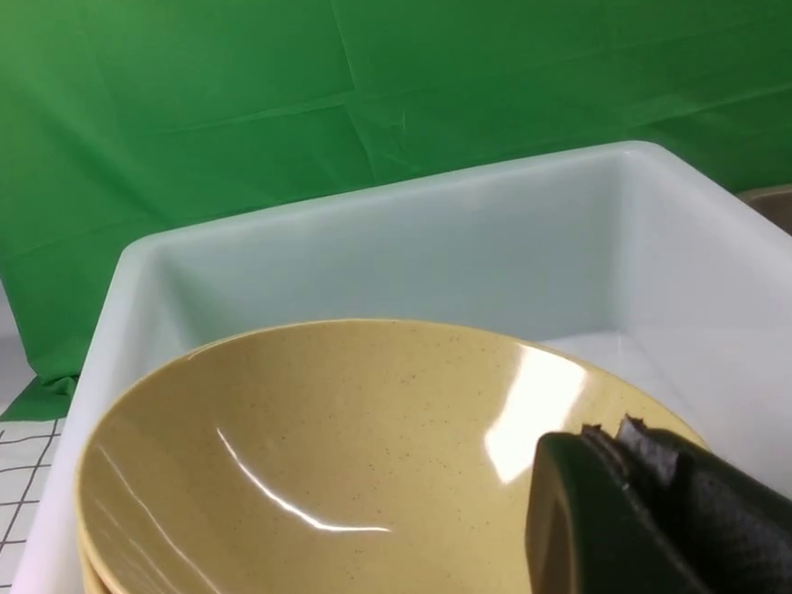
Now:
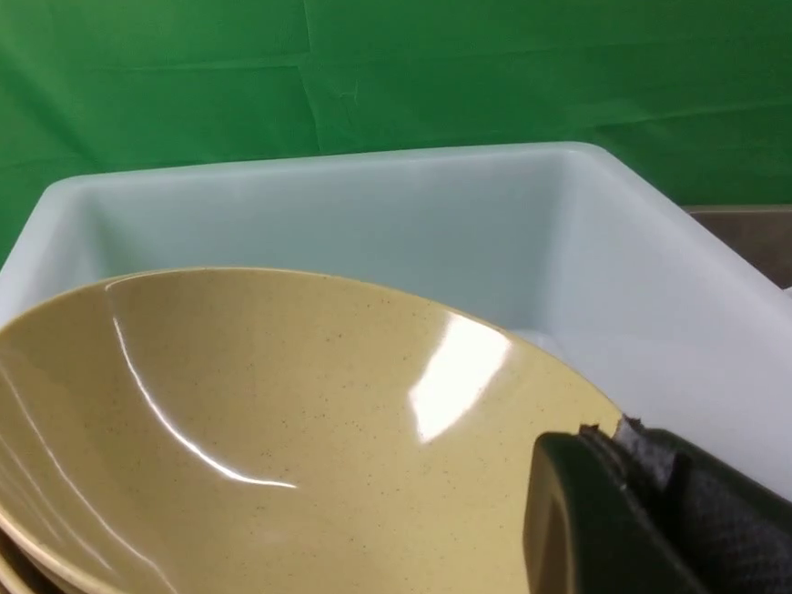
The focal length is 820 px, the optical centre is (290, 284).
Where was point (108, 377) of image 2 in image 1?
[203, 443]
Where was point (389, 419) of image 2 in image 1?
[471, 454]
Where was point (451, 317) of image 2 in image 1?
[521, 348]
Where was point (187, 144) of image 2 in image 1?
[247, 191]
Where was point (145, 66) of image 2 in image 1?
[200, 124]
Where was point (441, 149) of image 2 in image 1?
[494, 165]
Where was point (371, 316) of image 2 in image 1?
[442, 354]
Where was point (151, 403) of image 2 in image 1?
[244, 462]
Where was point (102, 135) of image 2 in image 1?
[167, 194]
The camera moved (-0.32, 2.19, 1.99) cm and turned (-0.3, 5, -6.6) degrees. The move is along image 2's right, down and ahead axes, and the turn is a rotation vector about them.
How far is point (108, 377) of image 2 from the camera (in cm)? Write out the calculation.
Same point in image 1: (203, 443)
Lens distortion: small
Without the rotation = (203, 443) rotated by (0.3, -5, 6.6) degrees = (112, 425)
Disparity in y = 425 − 377 = 48 px
Pixels from centre = 425 − 284 = 141 px
Depth = (focal length × move down − pixels from centre × move ahead) ÷ disparity = (820 × 2.19 − 141 × 1.99) ÷ 48 = (1795.8 − 280.59) ÷ 48 = 1515.21 ÷ 48 = 31.6 cm
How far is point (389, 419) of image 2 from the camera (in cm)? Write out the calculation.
Same point in image 1: (471, 454)
Lens distortion: small
Without the rotation = (471, 454) rotated by (0.3, -5, 6.6) degrees = (377, 462)
Disparity in y = 462 − 419 = 43 px
Pixels from centre = 462 − 284 = 178 px
Depth = (focal length × move down − pixels from centre × move ahead) ÷ disparity = (820 × 2.19 − 178 × 1.99) ÷ 43 = (1795.8 − 354.22) ÷ 43 = 1441.58 ÷ 43 = 33.5 cm
